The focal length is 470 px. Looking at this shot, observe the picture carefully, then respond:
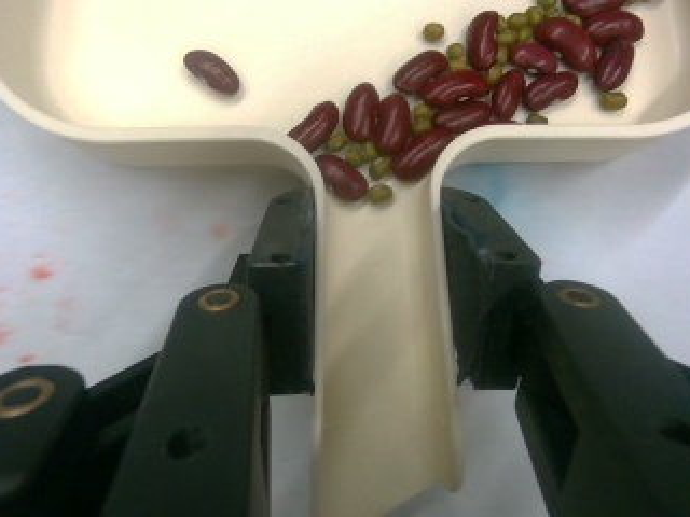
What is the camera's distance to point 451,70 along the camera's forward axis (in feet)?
0.358

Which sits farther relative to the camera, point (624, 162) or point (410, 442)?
point (624, 162)

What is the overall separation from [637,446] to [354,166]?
7.6 cm

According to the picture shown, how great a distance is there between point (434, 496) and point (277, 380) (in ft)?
0.161

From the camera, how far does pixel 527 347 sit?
0.068m

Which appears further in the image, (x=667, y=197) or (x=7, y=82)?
(x=667, y=197)

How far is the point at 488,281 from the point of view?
0.223 feet

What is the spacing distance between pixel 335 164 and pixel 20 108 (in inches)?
2.37

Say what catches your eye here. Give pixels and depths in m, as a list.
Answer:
- beans (494, 74): 0.108 m
- smooth cream plastic dustpan (378, 356): 0.099 m

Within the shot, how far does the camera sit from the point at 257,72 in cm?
11.1

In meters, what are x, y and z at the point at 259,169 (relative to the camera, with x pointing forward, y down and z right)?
(0.119, -0.023, -0.021)

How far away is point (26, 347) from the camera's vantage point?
4.55 inches

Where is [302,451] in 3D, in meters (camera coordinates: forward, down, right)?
(0.110, 0.045, -0.010)

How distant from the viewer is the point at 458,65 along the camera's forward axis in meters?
0.109

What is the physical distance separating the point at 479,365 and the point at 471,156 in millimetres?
46

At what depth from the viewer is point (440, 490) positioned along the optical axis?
0.098 m

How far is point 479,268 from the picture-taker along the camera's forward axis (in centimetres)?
6.9

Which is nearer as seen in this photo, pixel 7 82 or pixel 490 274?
pixel 490 274
